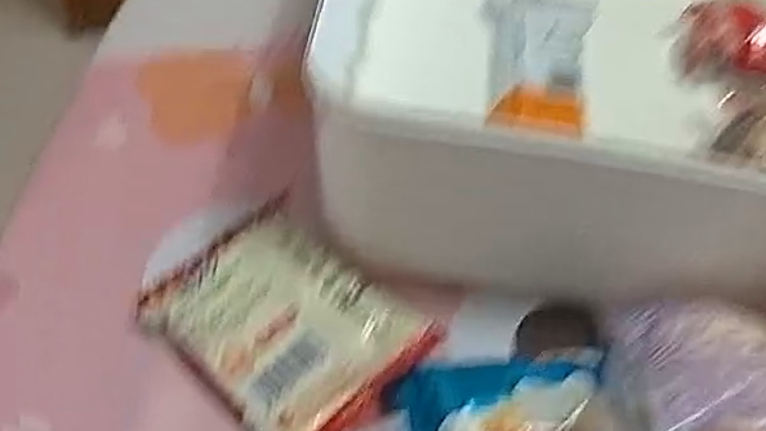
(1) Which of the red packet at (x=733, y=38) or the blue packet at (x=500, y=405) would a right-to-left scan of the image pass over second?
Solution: The blue packet.
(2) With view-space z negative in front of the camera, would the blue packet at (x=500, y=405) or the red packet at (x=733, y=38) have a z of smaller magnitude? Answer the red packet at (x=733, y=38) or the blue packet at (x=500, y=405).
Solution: The blue packet.
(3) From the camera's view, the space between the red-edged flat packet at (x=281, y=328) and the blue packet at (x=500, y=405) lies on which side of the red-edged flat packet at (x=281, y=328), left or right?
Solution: Right.
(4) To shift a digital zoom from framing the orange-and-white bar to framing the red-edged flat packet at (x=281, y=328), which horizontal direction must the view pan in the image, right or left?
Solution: Left.
